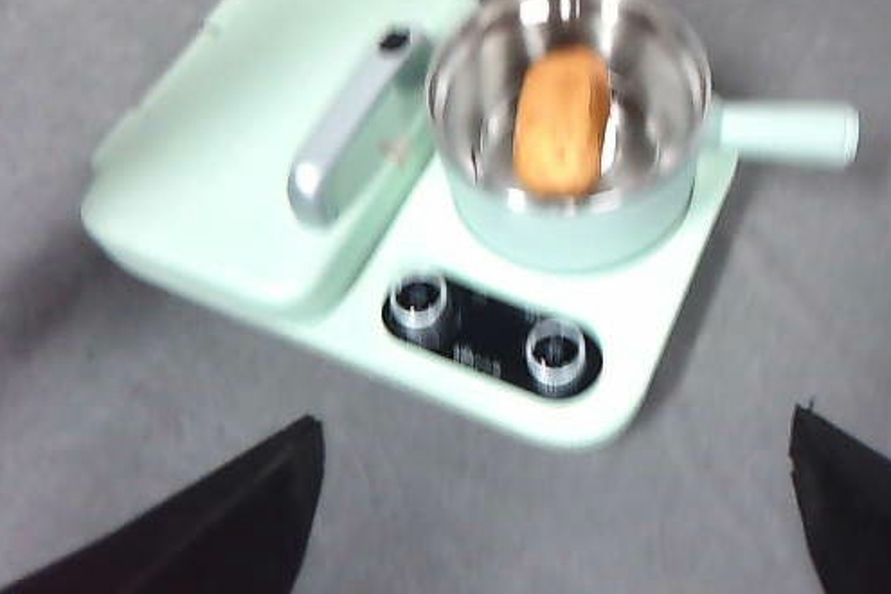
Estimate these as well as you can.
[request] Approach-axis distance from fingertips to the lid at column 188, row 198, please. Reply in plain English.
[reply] The lid at column 188, row 198 is 14.1 inches ahead.
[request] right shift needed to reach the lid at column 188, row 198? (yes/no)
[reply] No.
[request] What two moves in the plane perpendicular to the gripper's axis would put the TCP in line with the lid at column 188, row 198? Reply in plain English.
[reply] It's 8.6 inches left and 3.0 inches down in the gripper's frame.
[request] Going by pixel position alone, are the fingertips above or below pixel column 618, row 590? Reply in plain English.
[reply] The fingertips appear above pixel column 618, row 590 in the camera image.
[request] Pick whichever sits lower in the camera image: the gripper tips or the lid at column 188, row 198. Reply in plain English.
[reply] The gripper tips are lower in the camera image.
